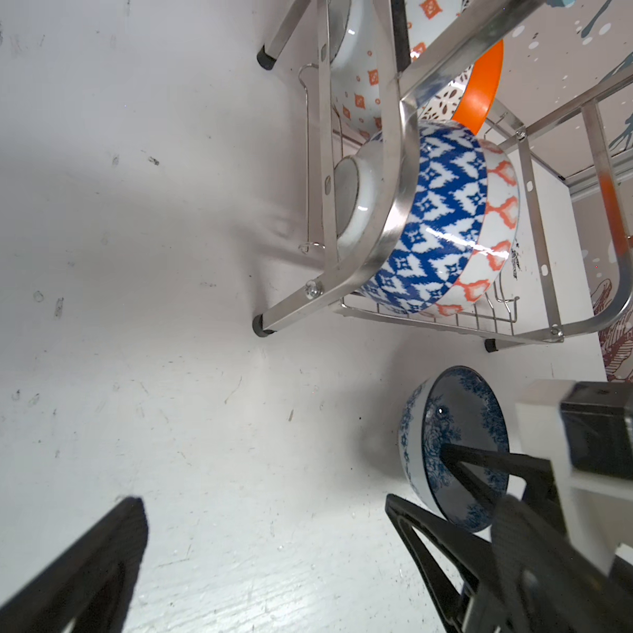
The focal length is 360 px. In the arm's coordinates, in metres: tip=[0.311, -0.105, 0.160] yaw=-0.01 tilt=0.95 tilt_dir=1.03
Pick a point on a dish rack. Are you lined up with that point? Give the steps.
Dish rack: pixel (433, 71)
Going straight down, the gripper lands at: (167, 469)
Offset right in the image ≈ 0.042 m
Offset up in the image ≈ 0.150 m
Image right, in the arm's axes = (cos(yaw), sin(yaw)) = (cos(-0.01), sin(-0.01)) = (1.000, -0.010)
Image up, in the arm's axes = (-sin(yaw), cos(yaw)) = (0.010, 1.000)
Move = offset right · image right + offset up · image up = 0.042 · (1.000, -0.010) + 0.150 · (0.010, 1.000) = (0.044, 0.150) m
Target = tip + move = (0.311, -0.105) + (0.044, 0.150) = (0.355, 0.045) m
Length of the move = √(0.044² + 0.150²) = 0.156 m
Lined up (within 0.02 m)? 0.156 ≥ 0.02, so no
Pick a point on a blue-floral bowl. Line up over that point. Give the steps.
Blue-floral bowl: pixel (451, 412)
Going straight down, the gripper lands at: (167, 469)
Offset right in the image ≈ 0.228 m
Offset up in the image ≈ 0.034 m
Image right, in the arm's axes = (cos(yaw), sin(yaw)) = (cos(-0.01), sin(-0.01)) = (1.000, -0.010)
Image up, in the arm's axes = (-sin(yaw), cos(yaw)) = (0.010, 1.000)
Move = offset right · image right + offset up · image up = 0.228 · (1.000, -0.010) + 0.034 · (0.010, 1.000) = (0.228, 0.032) m
Target = tip + move = (0.311, -0.105) + (0.228, 0.032) = (0.539, -0.073) m
Length of the move = √(0.228² + 0.032²) = 0.230 m
Already lined up (within 0.02 m)? 0.230 ≥ 0.02, so no
